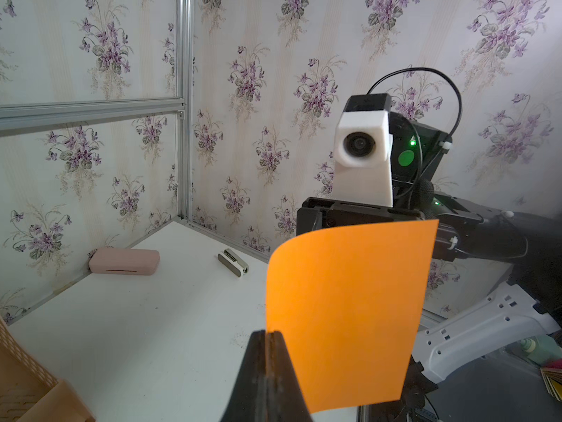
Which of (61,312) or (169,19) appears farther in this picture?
(169,19)

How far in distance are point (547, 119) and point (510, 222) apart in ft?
1.382

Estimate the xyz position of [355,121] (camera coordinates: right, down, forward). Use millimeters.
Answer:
(51, -58, 166)

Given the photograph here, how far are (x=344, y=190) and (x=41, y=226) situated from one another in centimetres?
66.1

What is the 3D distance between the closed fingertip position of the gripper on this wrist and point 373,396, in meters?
0.084

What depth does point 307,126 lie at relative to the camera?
2.251ft

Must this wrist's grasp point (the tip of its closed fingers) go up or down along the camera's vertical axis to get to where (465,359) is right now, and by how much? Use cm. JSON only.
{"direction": "down", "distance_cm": 17.7}

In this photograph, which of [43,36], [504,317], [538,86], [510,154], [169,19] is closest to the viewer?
[504,317]

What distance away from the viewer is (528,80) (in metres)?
0.504

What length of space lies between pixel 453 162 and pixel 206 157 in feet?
2.415

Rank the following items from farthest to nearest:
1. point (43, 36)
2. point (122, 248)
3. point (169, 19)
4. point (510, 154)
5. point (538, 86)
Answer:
1. point (122, 248)
2. point (169, 19)
3. point (510, 154)
4. point (538, 86)
5. point (43, 36)

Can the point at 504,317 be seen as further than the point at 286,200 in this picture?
No

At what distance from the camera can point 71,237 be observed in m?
0.565

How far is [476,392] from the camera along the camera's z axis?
572 millimetres

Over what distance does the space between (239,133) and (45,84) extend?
46.1 centimetres

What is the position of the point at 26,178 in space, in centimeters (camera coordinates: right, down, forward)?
(-51.8, -6.1, 45.2)

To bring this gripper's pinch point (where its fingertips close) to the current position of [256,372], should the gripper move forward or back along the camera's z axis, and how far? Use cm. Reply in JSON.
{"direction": "back", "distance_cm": 2.4}

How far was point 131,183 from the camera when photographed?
688 mm

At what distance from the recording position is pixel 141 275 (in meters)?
0.631

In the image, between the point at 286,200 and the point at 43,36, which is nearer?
the point at 43,36

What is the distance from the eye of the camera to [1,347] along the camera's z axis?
41.5 cm

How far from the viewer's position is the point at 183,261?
2.325 feet

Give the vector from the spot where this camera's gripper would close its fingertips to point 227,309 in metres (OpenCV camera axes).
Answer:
(-0.135, 0.189, 0.512)

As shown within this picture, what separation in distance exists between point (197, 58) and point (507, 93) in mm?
791

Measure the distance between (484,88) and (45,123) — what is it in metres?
0.908

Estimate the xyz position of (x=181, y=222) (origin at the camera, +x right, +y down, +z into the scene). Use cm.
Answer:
(-38.2, 4.1, 88.0)

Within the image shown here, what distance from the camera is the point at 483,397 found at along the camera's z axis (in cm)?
56.6
